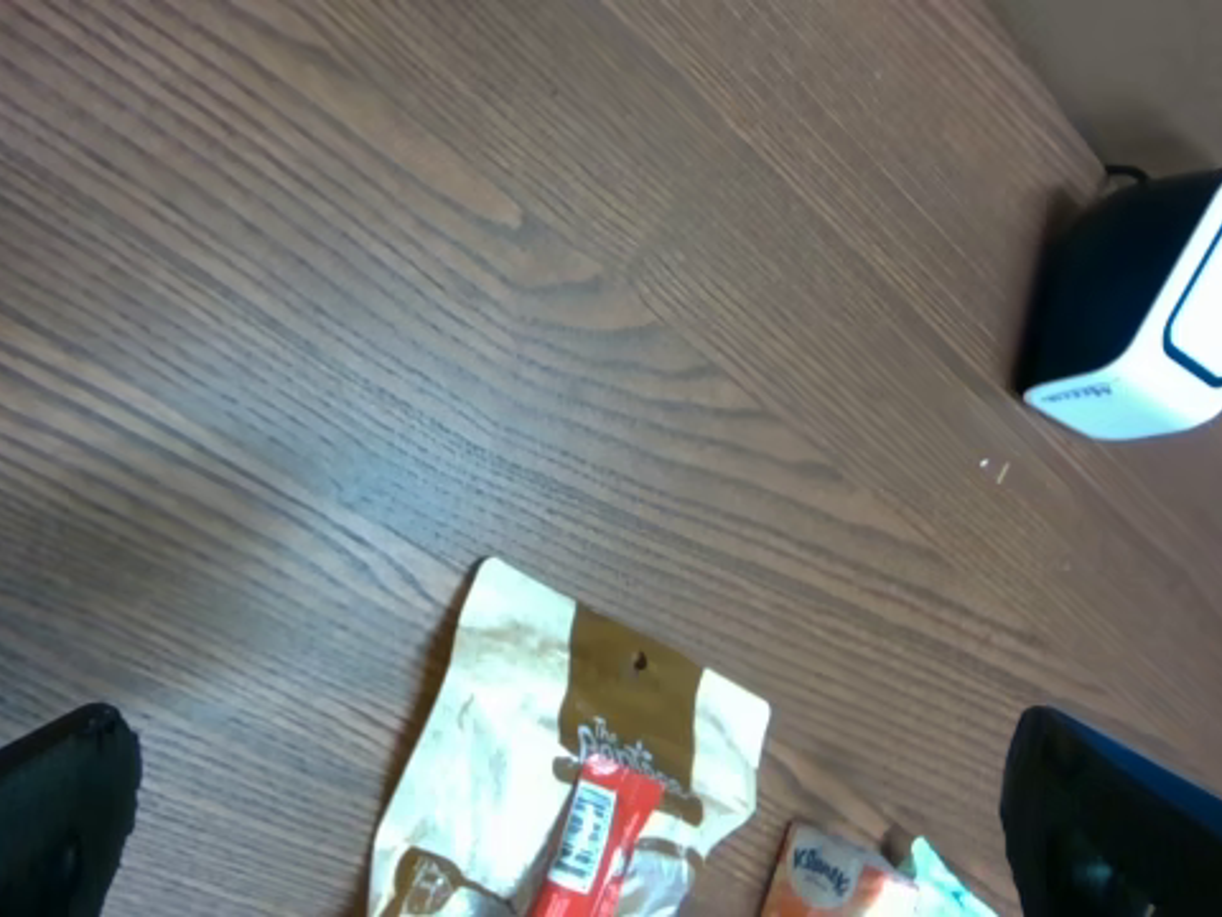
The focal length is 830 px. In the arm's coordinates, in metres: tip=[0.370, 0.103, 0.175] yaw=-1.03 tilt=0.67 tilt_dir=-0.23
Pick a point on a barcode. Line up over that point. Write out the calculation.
Barcode: at (576, 862)
Going straight down, the gripper lands at: (270, 564)
Offset right in the picture ≈ 0.090 m
Offset up in the picture ≈ -0.097 m
Picture right, in the arm's axes = (cos(yaw), sin(yaw)) = (cos(-1.03), sin(-1.03)) = (0.515, -0.857)
Picture up, in the arm's axes = (-sin(yaw), cos(yaw)) = (0.857, 0.515)
Move = offset right × picture right + offset up × picture up = 0.090 × (0.515, -0.857) + (-0.097) × (0.857, 0.515) = (-0.037, -0.127) m
Goal = tip + move = (0.370, 0.103) + (-0.037, -0.127) = (0.333, -0.024) m
Distance to move = √((-0.037)² + (-0.127)²) = 0.132 m
Lined up to begin with (within 0.02 m)? 0.132 ≥ 0.02, so no
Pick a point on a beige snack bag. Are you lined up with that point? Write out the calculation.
Beige snack bag: at (566, 689)
Going straight down, the gripper lands at: (270, 564)
Offset right in the picture ≈ 0.096 m
Offset up in the picture ≈ -0.045 m
Picture right, in the arm's axes = (cos(yaw), sin(yaw)) = (cos(-1.03), sin(-1.03)) = (0.515, -0.857)
Picture up, in the arm's axes = (-sin(yaw), cos(yaw)) = (0.857, 0.515)
Move = offset right × picture right + offset up × picture up = 0.096 × (0.515, -0.857) + (-0.045) × (0.857, 0.515) = (0.011, -0.105) m
Goal = tip + move = (0.370, 0.103) + (0.011, -0.105) = (0.381, -0.002) m
Distance to move = √(0.011² + (-0.105)²) = 0.106 m
Lined up (within 0.02 m)? 0.106 ≥ 0.02, so no
